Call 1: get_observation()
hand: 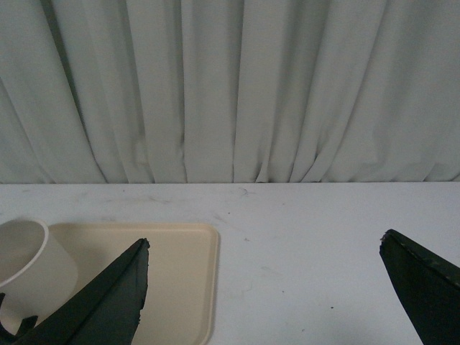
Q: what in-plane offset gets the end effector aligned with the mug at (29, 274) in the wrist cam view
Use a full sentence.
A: The alignment correction needed for the mug at (29, 274) in the tool frame is 0.224 m left and 0.173 m down.
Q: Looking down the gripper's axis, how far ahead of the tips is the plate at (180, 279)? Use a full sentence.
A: Along the gripper's pointing direction, the plate at (180, 279) lies ahead of the fingertips by 0.194 m.
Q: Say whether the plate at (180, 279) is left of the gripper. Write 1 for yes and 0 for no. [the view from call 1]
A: 1
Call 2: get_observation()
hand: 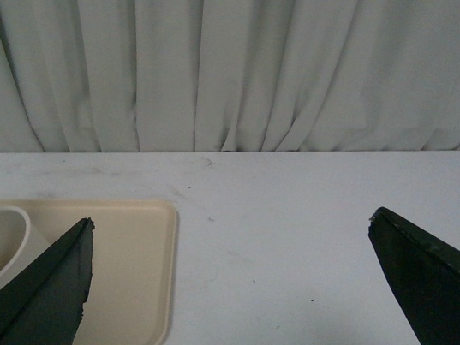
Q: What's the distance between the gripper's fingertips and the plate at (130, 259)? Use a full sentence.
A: From the fingertips, the distance to the plate at (130, 259) comes to 0.337 m.
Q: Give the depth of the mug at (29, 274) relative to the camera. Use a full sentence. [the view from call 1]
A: The z-distance from the camera to the mug at (29, 274) is 0.303 m.
